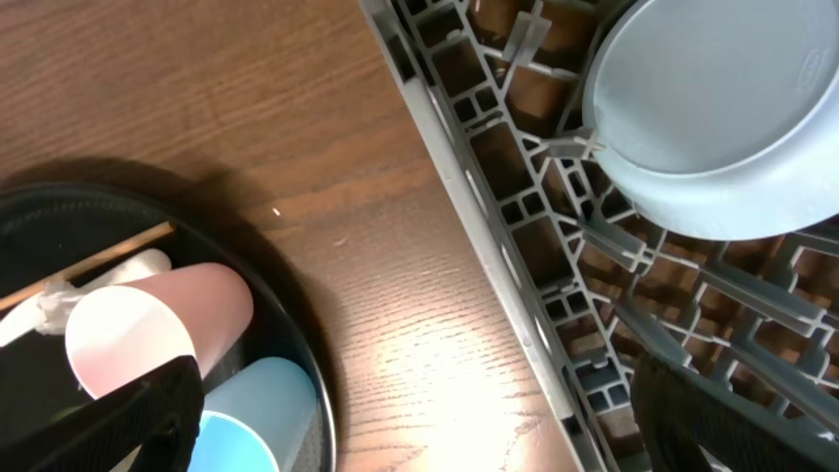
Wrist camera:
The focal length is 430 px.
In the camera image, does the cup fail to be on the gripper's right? yes
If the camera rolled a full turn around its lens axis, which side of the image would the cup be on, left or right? left
